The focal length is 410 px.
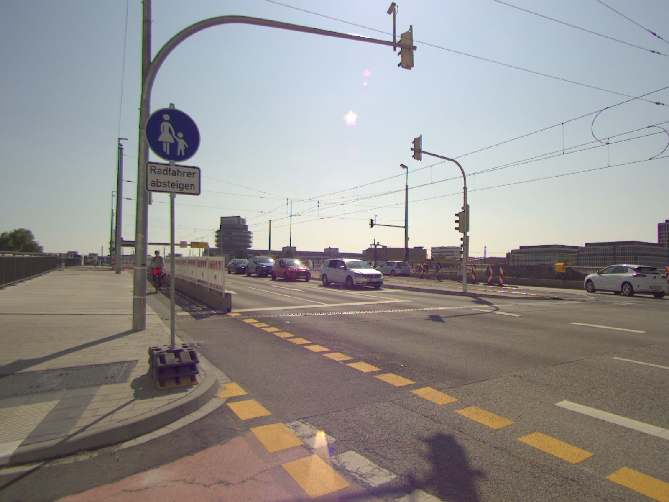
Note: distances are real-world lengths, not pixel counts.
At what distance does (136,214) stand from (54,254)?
1321 inches

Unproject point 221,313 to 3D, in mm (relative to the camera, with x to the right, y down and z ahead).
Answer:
(-2941, 1573, 10800)

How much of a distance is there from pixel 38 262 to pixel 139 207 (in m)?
22.0

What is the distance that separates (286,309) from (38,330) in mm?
5605

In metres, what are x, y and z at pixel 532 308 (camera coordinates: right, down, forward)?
(5.64, 1.57, 11.58)

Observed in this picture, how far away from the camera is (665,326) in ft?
28.5

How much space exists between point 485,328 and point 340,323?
10.3 ft

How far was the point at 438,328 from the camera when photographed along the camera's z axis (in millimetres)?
8551

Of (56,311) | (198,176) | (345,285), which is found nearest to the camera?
(198,176)

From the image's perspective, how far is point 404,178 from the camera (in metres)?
46.7

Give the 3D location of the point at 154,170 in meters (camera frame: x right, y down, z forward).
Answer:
(-2.02, -0.86, 4.69)

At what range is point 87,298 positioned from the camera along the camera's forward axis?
11.9 m

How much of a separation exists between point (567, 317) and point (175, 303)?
11.0 m

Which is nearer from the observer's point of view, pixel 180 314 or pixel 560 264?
pixel 180 314

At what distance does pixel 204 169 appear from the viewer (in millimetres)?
4860

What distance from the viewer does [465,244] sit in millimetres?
17798

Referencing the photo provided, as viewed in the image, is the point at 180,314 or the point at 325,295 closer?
the point at 180,314

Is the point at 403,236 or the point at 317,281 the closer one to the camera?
the point at 317,281

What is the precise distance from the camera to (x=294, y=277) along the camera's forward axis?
27.4 metres

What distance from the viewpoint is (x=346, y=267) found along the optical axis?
2070 cm

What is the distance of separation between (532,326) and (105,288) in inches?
583

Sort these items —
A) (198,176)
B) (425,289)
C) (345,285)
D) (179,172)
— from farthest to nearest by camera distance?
1. (345,285)
2. (425,289)
3. (198,176)
4. (179,172)

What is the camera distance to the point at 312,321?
369 inches
